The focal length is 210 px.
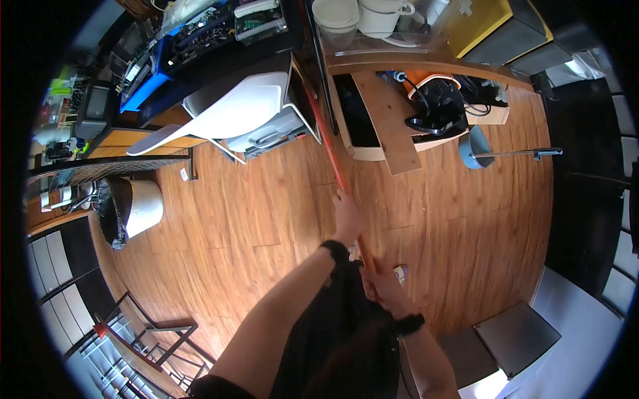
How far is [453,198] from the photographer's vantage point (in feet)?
3.514

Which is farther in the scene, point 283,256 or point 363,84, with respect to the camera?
point 283,256

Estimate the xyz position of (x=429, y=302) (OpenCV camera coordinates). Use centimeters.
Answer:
(63.8, 62.8, 115.8)

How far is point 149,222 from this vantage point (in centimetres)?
111.6

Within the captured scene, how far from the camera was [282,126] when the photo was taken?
80.6 cm

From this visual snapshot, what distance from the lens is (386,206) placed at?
108.8 centimetres

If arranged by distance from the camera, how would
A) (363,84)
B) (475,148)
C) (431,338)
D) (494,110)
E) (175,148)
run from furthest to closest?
(475,148) > (175,148) > (494,110) > (363,84) > (431,338)

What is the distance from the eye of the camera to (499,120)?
0.756 m

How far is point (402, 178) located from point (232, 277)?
126.6 centimetres

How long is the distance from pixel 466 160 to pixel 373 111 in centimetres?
76.8

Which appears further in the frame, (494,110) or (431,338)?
(494,110)

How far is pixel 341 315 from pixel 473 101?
106.4cm

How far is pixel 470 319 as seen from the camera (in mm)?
1165

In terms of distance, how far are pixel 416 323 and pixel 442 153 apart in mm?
986

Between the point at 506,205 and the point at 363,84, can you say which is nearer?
the point at 363,84

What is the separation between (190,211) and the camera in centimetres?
115.0

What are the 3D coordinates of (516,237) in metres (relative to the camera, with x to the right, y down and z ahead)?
(1.373, 0.217, 1.072)

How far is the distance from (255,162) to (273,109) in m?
0.588

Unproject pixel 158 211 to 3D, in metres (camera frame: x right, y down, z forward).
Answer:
(-1.340, 0.023, 1.132)

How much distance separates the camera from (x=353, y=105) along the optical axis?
897mm

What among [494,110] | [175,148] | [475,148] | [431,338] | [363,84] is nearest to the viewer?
[431,338]

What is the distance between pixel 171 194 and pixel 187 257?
48.8 centimetres

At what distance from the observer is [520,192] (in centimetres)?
102.0
